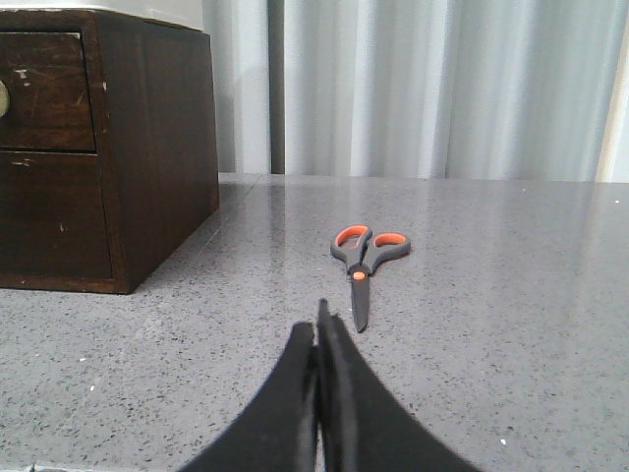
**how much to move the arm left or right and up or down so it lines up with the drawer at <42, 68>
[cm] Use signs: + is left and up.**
[18.5, 5.4]

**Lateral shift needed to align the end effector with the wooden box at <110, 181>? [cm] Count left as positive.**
15.1

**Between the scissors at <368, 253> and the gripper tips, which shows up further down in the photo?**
the gripper tips

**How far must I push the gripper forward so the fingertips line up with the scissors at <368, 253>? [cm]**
32.3

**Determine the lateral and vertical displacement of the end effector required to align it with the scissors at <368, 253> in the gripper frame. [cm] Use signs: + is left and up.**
[-4.8, -11.6]

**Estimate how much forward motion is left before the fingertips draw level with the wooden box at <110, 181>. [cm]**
24.2

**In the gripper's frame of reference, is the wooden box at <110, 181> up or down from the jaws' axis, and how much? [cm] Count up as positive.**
-2.4

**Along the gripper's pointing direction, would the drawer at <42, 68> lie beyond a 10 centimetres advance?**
yes

